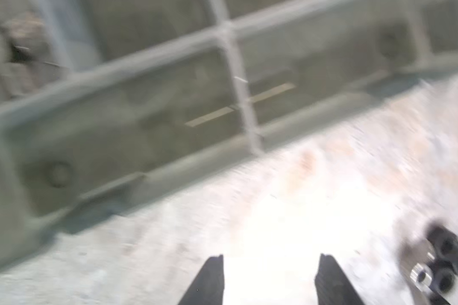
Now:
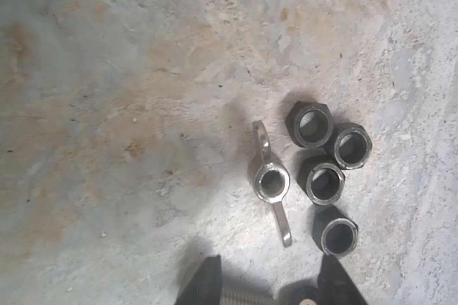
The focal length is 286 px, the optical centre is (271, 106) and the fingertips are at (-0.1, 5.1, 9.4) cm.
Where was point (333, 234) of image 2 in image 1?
out of view
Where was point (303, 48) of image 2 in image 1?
[445, 194]
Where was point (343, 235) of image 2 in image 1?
out of view
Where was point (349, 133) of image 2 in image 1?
out of view
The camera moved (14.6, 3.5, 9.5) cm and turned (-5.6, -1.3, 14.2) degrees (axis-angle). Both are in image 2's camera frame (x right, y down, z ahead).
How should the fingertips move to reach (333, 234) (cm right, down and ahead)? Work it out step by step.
Match in image 1: out of view, so can't triangulate
Depth by eye ~ 15.3 cm
Right of the camera ~ 3.4 cm
Down from the camera ~ 6.4 cm
From the fingertips = (right, down, depth) - fingertips = (3.4, 6.4, 15.3) - (-0.1, 5.1, 9.4) = (3.5, 1.3, 5.9) cm
Between the fingers? no
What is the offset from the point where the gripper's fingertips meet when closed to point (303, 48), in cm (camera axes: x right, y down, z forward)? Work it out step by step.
Match in image 1: (445, 194)
Lens distortion: small
Corrected for the turn = (445, 194) rotated by (5.6, 1.3, -14.2) degrees = (464, 120)
Shift in x = 464 - 303 = 161 px
Pixels from centre = 464 - 271 = 193 px
Depth = (focal length * move right - pixels from centre * move ahead) / shift = (286 * 14.6 - 193 * 9.5) / 161 = (4175.6 - 1833.5) / 161 = 2342.1 / 161 = 14.5 cm
Right of the camera ~ 1.6 cm
Down from the camera ~ -2.8 cm
From the fingertips = (right, down, depth) - fingertips = (1.6, -2.8, 14.5) - (-0.1, 5.1, 9.4) = (1.7, -7.9, 5.1) cm
Between the fingers? no
